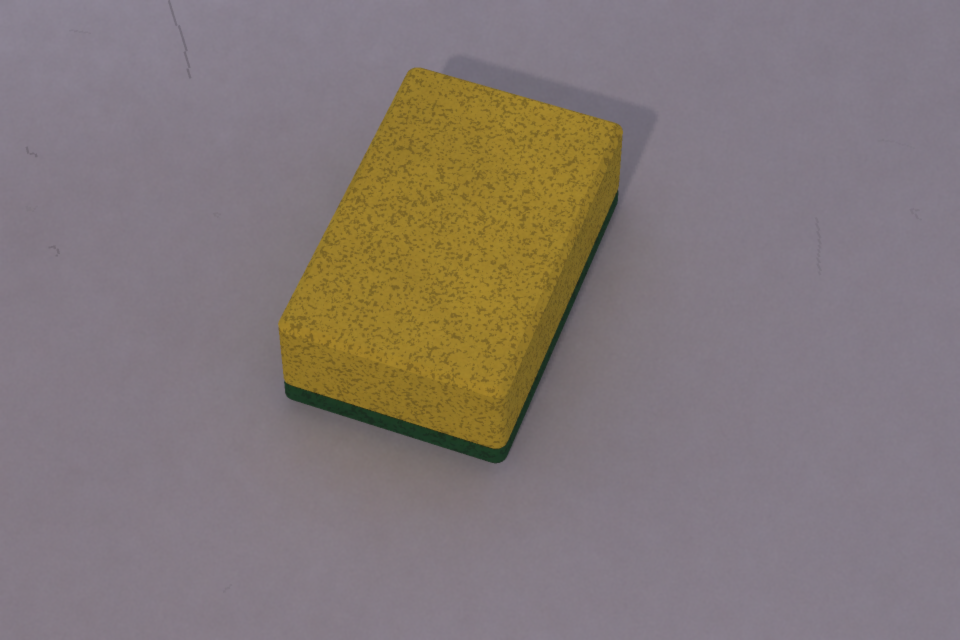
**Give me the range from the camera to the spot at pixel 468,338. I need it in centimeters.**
66.0 centimeters

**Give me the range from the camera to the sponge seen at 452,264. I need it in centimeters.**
67.4 centimeters

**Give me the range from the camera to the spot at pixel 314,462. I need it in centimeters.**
67.8 centimeters

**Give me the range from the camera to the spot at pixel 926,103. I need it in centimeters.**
75.1 centimeters

